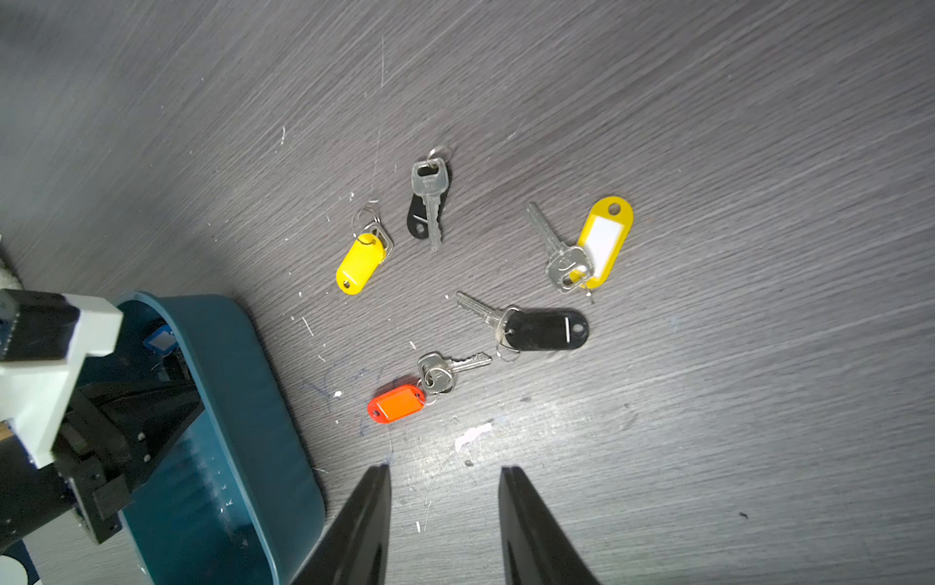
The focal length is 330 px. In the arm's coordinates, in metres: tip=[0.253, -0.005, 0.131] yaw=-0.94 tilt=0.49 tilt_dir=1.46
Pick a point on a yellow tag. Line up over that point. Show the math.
Yellow tag: at (365, 257)
Spot straight below the gripper: (528, 352)
Error right in the picture ≈ -0.115 m
Error up in the picture ≈ 0.054 m
Picture right, in the arm's axes = (cos(yaw), sin(yaw)) = (cos(-0.94), sin(-0.94)) = (0.590, -0.808)
Picture up, in the arm's axes = (-sin(yaw), cos(yaw)) = (0.808, 0.590)
Move = error right · picture right + error up · picture up = -0.115 · (0.590, -0.808) + 0.054 · (0.808, 0.590) = (-0.024, 0.125) m
Target = tip + move = (0.253, -0.005) + (-0.024, 0.125) = (0.229, 0.120) m
Length of the move = √((-0.024)² + 0.125²) = 0.127 m
Lined up to begin with (within 0.02 m)? 0.127 ≥ 0.02, so no
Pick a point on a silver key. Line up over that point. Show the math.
Silver key: at (430, 171)
Spot straight below the gripper: (528, 352)
Error right in the picture ≈ -0.066 m
Error up in the picture ≈ 0.106 m
Picture right, in the arm's axes = (cos(yaw), sin(yaw)) = (cos(-0.94), sin(-0.94)) = (0.590, -0.808)
Picture up, in the arm's axes = (-sin(yaw), cos(yaw)) = (0.808, 0.590)
Move = error right · picture right + error up · picture up = -0.066 · (0.590, -0.808) + 0.106 · (0.808, 0.590) = (0.047, 0.116) m
Target = tip + move = (0.253, -0.005) + (0.047, 0.116) = (0.300, 0.111) m
Length of the move = √(0.047² + 0.116²) = 0.125 m
Lined up to begin with (within 0.02 m)? 0.125 ≥ 0.02, so no
